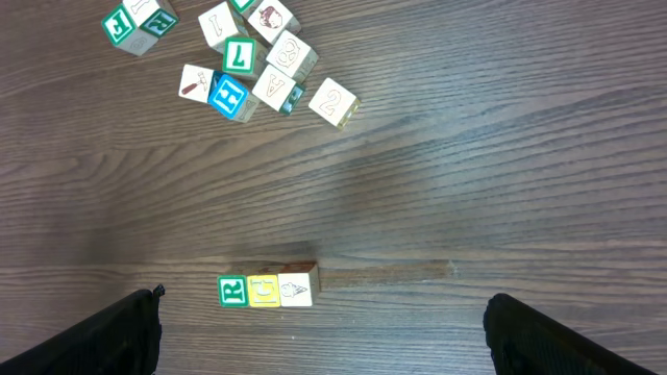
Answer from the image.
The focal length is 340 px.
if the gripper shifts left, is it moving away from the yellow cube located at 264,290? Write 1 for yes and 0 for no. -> 0
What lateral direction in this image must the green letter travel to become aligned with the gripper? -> right
